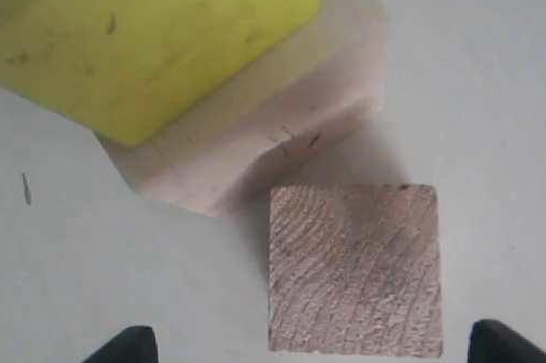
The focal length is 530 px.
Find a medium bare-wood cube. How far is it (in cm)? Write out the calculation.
Location: (356, 289)
Edge pixels: (270, 271), (438, 271)
Size in the image = 438 − 270 = 168 px
Physical size ≈ 4.8 cm
Depth = focal length × physical size / size in the image = 530 × 4.8 / 168 = 15.1 cm
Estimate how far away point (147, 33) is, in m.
0.098
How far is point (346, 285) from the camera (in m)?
0.153
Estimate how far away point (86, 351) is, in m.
0.212
